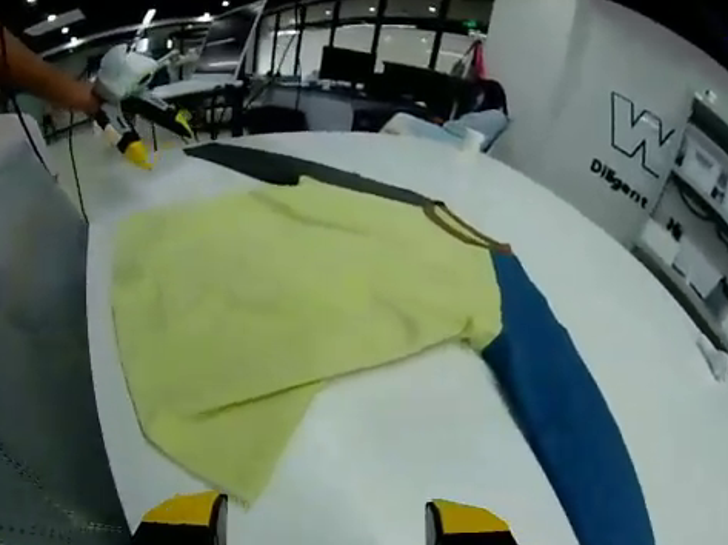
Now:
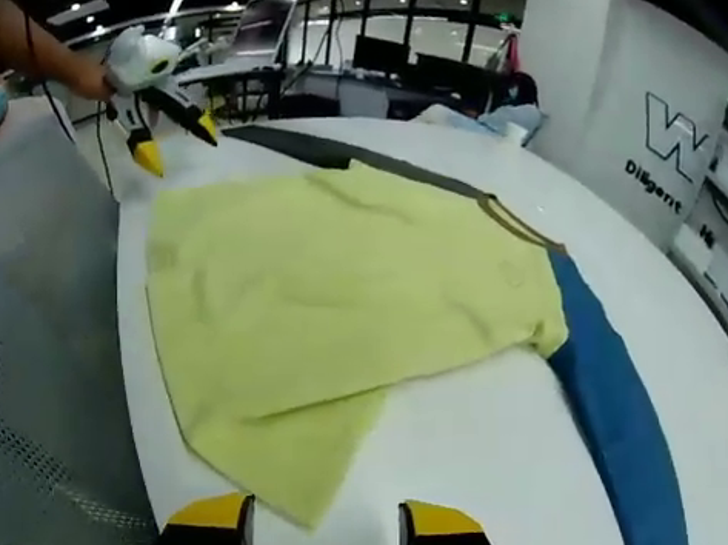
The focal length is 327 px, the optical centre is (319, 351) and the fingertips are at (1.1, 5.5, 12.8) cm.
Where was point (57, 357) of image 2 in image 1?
[32, 361]
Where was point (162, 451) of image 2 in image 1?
[125, 445]
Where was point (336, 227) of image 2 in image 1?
[280, 240]
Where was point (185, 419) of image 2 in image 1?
[144, 415]
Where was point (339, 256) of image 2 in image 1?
[281, 267]
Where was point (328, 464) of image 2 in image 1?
[267, 449]
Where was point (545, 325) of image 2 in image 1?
[475, 321]
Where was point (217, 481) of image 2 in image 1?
[173, 467]
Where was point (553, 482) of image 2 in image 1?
[486, 468]
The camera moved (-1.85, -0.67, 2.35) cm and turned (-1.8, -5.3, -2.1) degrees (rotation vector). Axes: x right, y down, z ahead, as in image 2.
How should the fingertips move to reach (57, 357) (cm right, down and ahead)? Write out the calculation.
Match in image 1: (32, 361)
Lens distortion: too large to triangulate
Depth ≈ 14.3 cm
Right of the camera ≈ -15.0 cm
Down from the camera ≈ 0.4 cm
Offset = (right, down, depth) - fingertips = (-15.0, 0.4, 14.3) - (1.1, 5.5, 12.8) = (-16.1, -5.1, 1.5) cm
Would closing now pinch that exact spot? no
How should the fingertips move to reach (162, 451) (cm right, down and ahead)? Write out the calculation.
Match in image 1: (125, 445)
Lens distortion: large, but it has little effect on this depth
Without the rotation = (125, 445) rotated by (1.8, 5.3, 2.1) degrees = (162, 424)
Parallax in y = 424 - 451 = -27 px
Pixels from centre = 424 - 351 = 73 px
Depth = (focal length × move down - pixels from centre × move ahead) / parallax = (327 × (-0.67) - 73 × 2.35) / (-27) = (-219.09 - 171.55) / (-27) = -390.64 / (-27) = 14.5 cm
Right of the camera ≈ -7.9 cm
Down from the camera ≈ 5.1 cm
Offset = (right, down, depth) - fingertips = (-7.9, 5.1, 14.5) - (1.1, 5.5, 12.8) = (-9.0, -0.4, 1.7) cm
Would closing now pinch that exact spot? no
